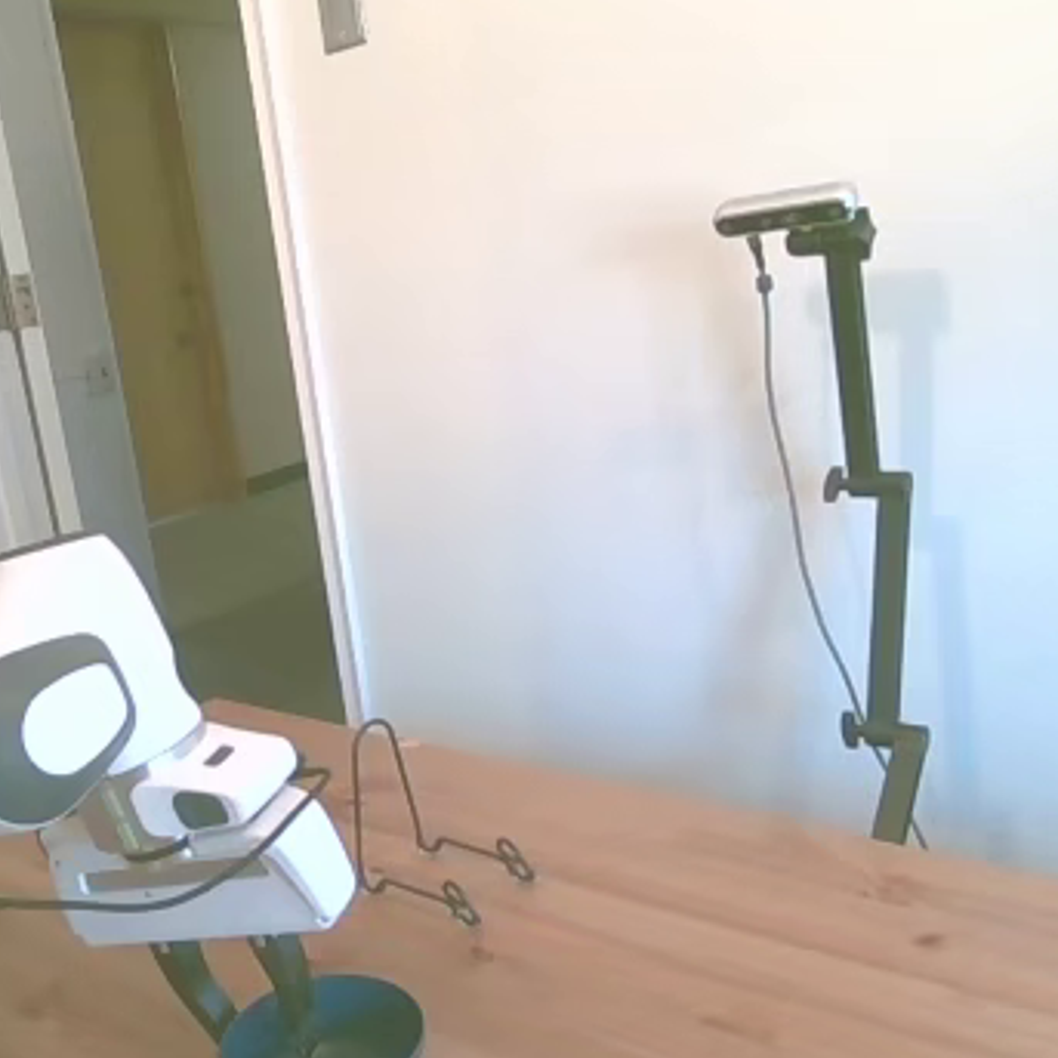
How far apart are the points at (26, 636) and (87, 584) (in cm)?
5.0
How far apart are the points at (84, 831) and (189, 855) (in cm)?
8.2
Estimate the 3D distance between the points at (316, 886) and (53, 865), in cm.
18.8
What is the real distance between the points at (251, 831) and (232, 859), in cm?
3.9
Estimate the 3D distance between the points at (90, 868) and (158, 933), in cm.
5.7
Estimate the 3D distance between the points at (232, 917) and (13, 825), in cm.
16.8
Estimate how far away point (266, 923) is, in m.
0.700
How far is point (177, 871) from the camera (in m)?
0.717
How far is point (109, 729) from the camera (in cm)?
62.3
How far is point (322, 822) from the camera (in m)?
0.691
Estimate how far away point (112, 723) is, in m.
0.626
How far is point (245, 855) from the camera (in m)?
0.690
